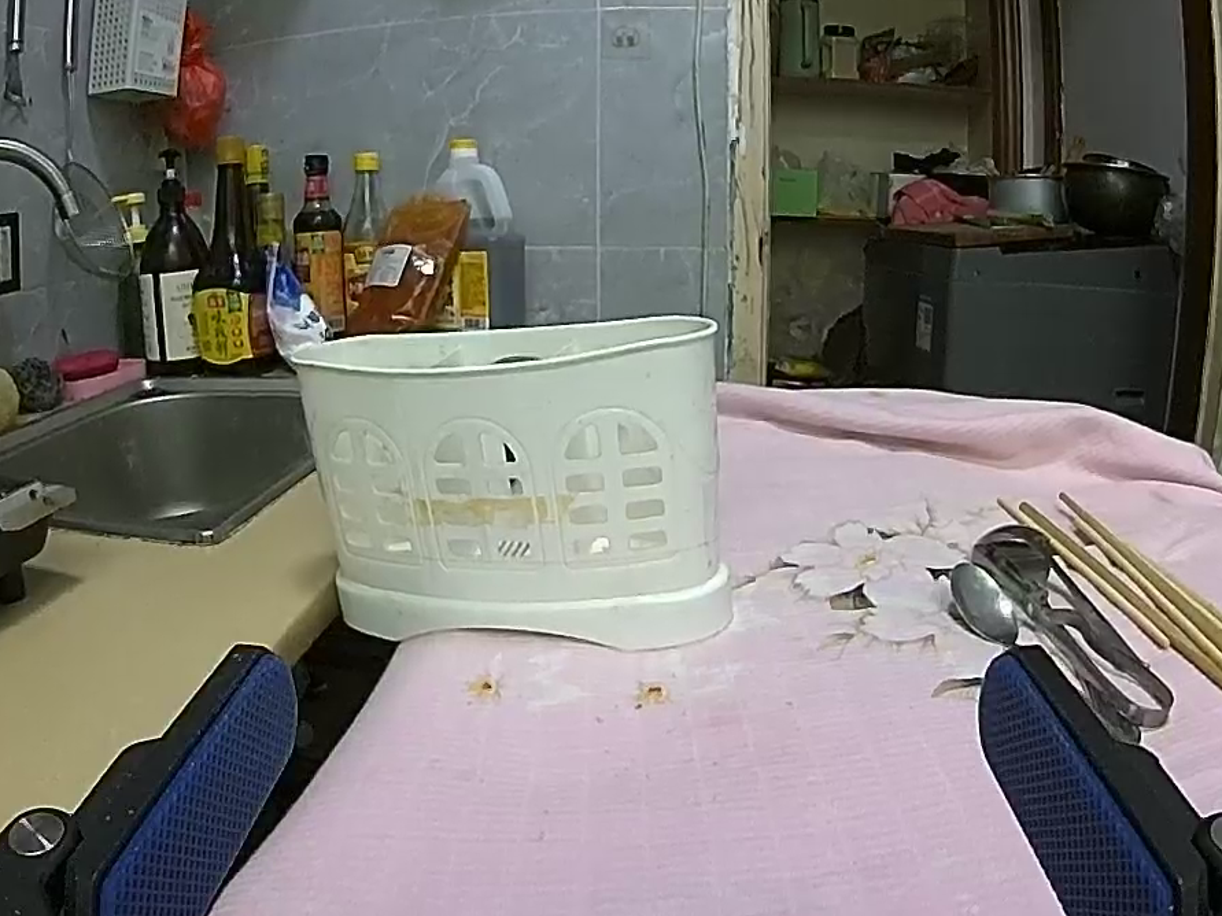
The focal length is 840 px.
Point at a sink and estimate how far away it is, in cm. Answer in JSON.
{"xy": [151, 453], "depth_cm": 78.9}
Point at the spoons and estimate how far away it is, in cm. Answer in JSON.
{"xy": [1041, 605], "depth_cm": 35.4}
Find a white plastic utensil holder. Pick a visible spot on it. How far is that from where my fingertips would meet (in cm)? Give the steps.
Where the fingertips would meet: pixel (627, 634), depth ~ 13.1 cm
White plastic utensil holder: pixel (517, 488), depth ~ 32.9 cm
Forward = object depth - fingertip depth = 32.9 - 13.1 = 19.8 cm
Right of the fingertips ~ -4.4 cm
Down from the fingertips ~ -0.6 cm
Distance = sqrt(forward**2 + right**2 + down**2) = sqrt(19.8**2 + (-4.4)**2 + (-0.6)**2) = 20.3 cm
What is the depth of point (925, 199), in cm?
196.2
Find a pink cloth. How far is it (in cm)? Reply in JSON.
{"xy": [627, 861], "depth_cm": 21.5}
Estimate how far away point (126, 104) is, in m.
0.865
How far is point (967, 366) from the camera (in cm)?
134.9
